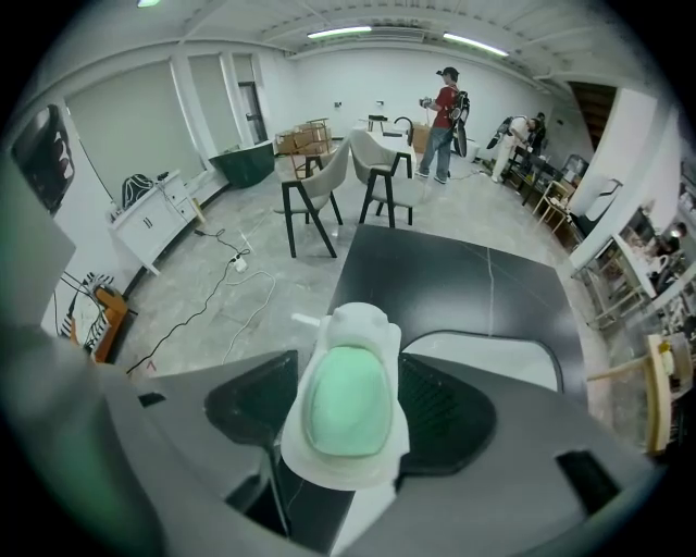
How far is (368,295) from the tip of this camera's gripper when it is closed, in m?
0.12

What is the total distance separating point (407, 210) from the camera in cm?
170.0

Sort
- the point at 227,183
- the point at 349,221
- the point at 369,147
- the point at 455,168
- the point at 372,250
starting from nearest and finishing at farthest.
the point at 372,250
the point at 369,147
the point at 349,221
the point at 227,183
the point at 455,168

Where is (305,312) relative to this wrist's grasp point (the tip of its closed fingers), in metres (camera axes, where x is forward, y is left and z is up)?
(0.930, 0.282, -0.197)

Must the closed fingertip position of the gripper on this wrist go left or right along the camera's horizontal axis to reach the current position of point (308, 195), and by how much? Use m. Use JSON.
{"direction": "left", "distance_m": 0.223}

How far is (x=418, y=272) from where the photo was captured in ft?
0.78

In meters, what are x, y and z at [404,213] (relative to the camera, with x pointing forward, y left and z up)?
(1.661, -0.595, 0.662)

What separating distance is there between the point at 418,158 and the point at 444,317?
158.13 inches

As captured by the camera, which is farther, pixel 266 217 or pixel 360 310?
pixel 266 217

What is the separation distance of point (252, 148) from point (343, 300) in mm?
3018

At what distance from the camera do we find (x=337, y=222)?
1587mm

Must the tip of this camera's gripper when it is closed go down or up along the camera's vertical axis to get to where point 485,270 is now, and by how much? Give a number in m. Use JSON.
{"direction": "up", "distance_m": 0.061}

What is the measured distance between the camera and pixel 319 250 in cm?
136.3

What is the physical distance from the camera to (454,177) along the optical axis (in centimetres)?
237.3

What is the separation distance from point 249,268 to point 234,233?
67.7cm

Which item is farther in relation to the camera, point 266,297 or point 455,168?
point 455,168

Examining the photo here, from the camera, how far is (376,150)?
1073mm

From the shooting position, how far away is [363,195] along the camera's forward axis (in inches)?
75.14

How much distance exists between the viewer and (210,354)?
849 millimetres

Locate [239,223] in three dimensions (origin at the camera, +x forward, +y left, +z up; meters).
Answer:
(1.702, 1.313, 0.615)

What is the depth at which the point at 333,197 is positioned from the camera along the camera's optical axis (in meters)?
1.34

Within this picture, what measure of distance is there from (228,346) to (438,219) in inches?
86.85

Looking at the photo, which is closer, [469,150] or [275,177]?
[275,177]

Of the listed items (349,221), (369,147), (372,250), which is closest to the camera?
(372,250)

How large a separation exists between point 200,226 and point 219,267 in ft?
3.79

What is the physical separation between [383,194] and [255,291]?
3.812ft

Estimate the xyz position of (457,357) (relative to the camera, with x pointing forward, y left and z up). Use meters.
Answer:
(0.181, -0.144, -0.110)
